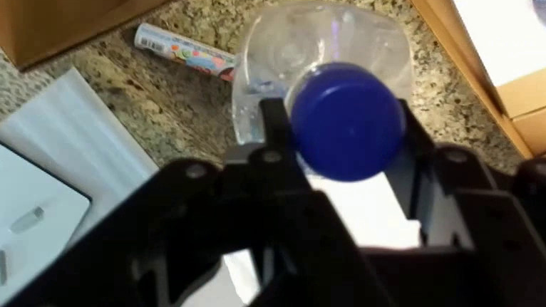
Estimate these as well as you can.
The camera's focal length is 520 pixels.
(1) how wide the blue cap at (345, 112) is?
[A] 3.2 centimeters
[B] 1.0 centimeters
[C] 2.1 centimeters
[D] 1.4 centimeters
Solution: [A]
